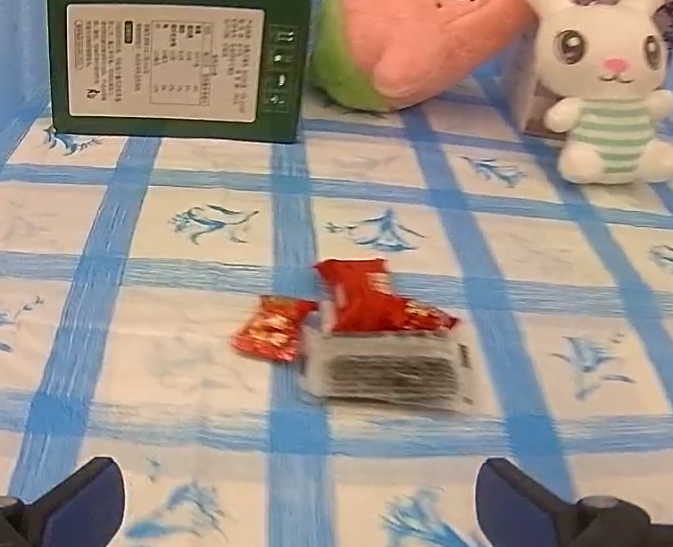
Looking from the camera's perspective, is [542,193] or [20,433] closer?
[20,433]

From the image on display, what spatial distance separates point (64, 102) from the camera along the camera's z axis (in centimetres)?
50.1

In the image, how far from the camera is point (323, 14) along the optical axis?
1.981 ft

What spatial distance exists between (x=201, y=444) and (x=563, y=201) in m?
0.37

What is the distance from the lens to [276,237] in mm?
436

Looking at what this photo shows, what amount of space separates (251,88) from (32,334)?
10.65 inches

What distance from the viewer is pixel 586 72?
52.2 centimetres

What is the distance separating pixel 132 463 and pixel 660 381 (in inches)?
12.24

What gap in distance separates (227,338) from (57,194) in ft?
0.61

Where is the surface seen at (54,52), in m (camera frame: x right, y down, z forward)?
(-0.221, -0.178, 0.475)

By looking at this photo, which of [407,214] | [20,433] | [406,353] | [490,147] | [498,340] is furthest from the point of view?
[490,147]

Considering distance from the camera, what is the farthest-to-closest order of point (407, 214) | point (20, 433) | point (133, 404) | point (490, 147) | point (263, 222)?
point (490, 147) → point (407, 214) → point (263, 222) → point (133, 404) → point (20, 433)

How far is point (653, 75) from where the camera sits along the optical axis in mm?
518

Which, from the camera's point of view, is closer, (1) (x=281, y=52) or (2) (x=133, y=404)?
(2) (x=133, y=404)

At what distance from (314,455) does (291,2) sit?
0.34 metres

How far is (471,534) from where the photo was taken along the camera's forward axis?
0.28 meters

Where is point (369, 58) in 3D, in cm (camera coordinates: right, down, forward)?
(2.9, -18.7, 55.9)

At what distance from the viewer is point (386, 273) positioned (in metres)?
0.39

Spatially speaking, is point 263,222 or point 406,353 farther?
point 263,222

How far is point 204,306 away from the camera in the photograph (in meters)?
0.38

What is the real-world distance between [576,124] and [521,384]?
0.28 meters

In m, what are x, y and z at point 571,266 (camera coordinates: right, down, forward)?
(0.169, -0.006, 0.458)

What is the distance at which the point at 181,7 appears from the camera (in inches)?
18.48
